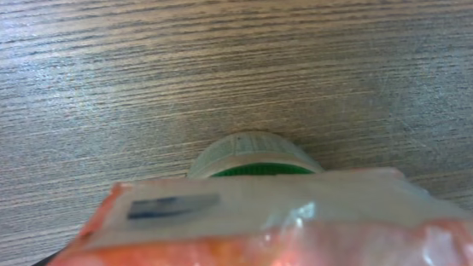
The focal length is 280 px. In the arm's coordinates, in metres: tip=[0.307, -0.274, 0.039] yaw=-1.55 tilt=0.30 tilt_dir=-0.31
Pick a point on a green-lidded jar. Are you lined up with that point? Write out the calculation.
Green-lidded jar: at (250, 153)
Going straight down, the gripper lands at: (256, 192)
Error right in the image ~ -0.004 m
Error up in the image ~ 0.027 m
Image right, in the arm's axes = (cos(yaw), sin(yaw)) = (cos(-1.55), sin(-1.55)) = (0.021, -1.000)
Image up, in the arm's axes = (-sin(yaw), cos(yaw)) = (1.000, 0.021)
Move = error right * image right + error up * image up = -0.004 * (0.021, -1.000) + 0.027 * (1.000, 0.021) = (0.027, 0.005) m
Target = tip + move = (0.307, -0.274) + (0.027, 0.005) = (0.334, -0.269) m
Length of the move = sqrt(0.027**2 + 0.005**2) = 0.027 m
Lined up (within 0.02 m)? 0.027 >= 0.02, so no
